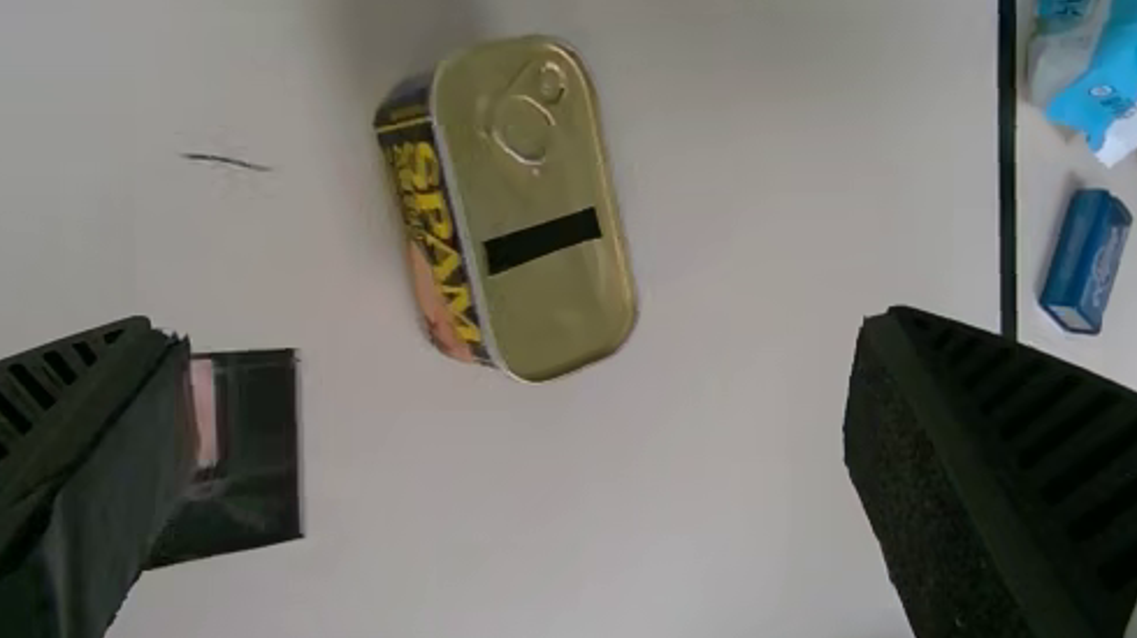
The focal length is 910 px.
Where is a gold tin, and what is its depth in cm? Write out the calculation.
Location: (534, 209)
Endpoints: (470, 47), (548, 379)
Apparent size = √((548 - 470)² + (379 - 47)²) = 341 px
True size ≈ 9.6 cm
Distance from the camera = focal length × true size / apparent size = 910 × 9.6 / 341 = 25.6 cm
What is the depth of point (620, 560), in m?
0.344
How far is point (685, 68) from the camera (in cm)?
35.4
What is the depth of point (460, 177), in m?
0.245
